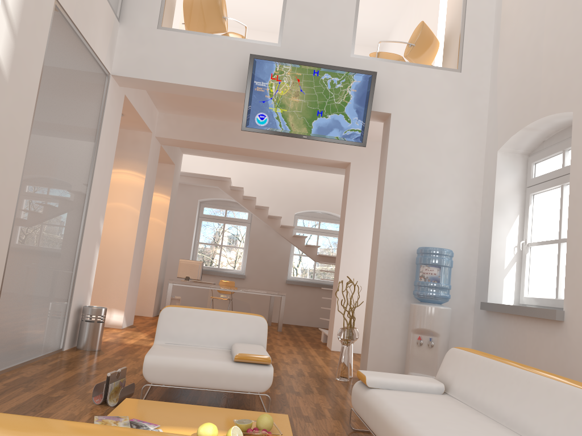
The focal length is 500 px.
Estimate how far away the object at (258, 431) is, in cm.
261.4
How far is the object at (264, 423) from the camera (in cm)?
270.9
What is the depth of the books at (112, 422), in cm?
253.3
